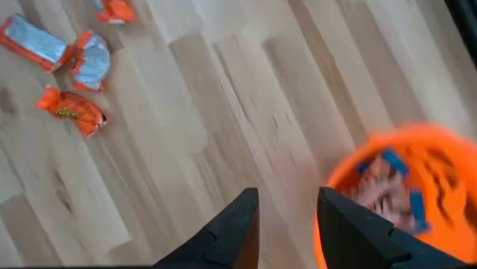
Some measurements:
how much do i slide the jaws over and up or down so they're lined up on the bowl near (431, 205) 15.3 centimeters right, then 10.5 centimeters down.
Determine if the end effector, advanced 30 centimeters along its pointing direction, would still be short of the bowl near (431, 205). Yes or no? No.
